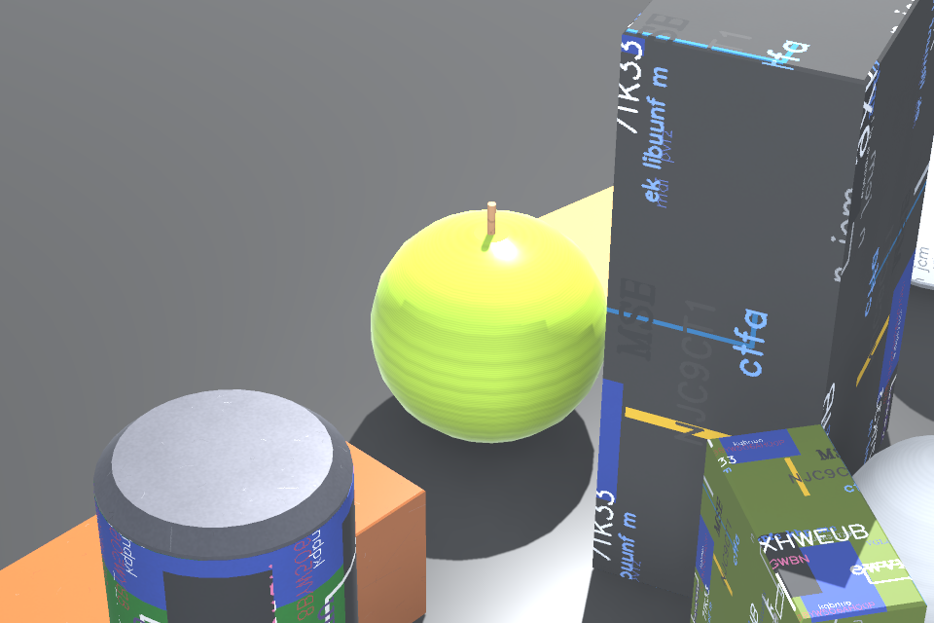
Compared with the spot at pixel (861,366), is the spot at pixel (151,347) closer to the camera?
No

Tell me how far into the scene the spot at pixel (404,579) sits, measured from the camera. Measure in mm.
561 mm

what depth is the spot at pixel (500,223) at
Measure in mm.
619 mm

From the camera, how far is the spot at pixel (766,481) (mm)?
487 mm

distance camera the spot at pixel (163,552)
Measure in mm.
402 mm

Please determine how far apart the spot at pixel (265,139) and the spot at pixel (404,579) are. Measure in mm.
278 mm

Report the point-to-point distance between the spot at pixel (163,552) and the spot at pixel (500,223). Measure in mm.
239 mm

